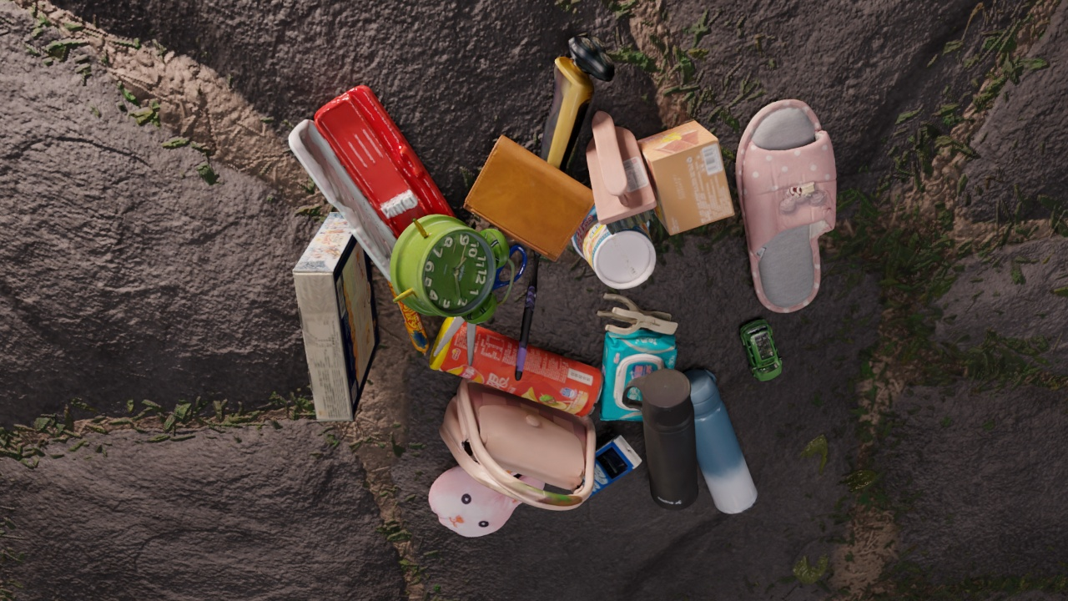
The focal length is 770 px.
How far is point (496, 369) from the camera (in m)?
0.946
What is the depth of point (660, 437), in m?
0.976
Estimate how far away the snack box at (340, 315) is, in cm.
87.0
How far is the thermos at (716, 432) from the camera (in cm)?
106.0
